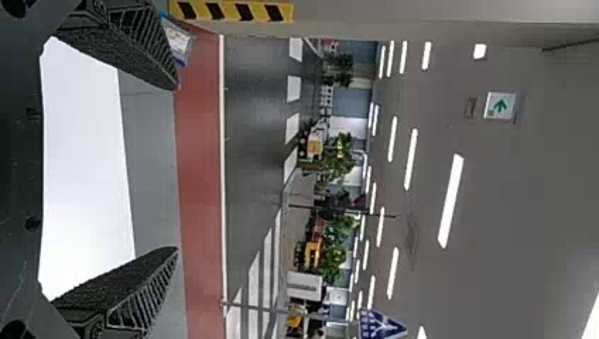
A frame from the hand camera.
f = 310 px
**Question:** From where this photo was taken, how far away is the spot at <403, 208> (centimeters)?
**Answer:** 667.6

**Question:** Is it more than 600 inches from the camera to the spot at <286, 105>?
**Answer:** no

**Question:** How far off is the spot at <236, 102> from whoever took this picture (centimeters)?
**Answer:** 345.3

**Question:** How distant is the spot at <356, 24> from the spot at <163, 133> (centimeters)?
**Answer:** 145.0

